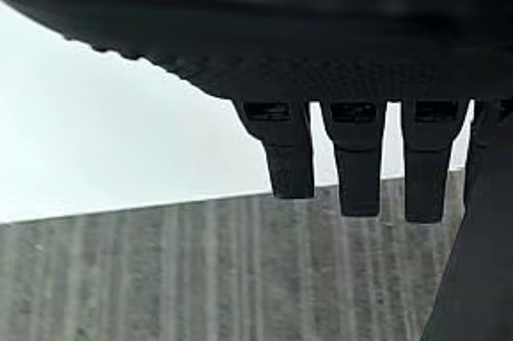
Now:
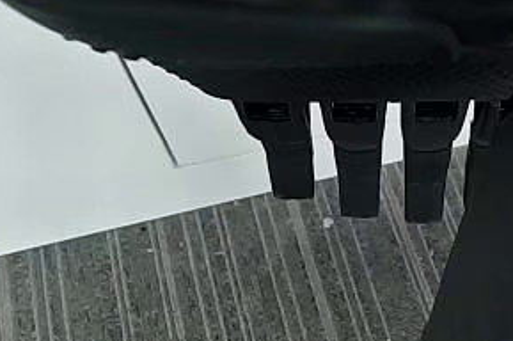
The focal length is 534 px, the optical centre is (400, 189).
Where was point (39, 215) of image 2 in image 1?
[247, 169]
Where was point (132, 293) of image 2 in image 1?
[310, 249]
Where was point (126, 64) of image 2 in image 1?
hidden
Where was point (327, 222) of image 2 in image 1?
hidden
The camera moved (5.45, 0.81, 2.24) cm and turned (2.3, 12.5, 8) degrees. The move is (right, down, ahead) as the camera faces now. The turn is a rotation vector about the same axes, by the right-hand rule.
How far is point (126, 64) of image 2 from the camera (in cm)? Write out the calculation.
Match in image 1: hidden, so can't triangulate
Depth by eye: about 38.3 cm
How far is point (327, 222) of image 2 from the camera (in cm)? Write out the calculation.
Match in image 1: hidden, so can't triangulate
Depth by eye: about 60.5 cm
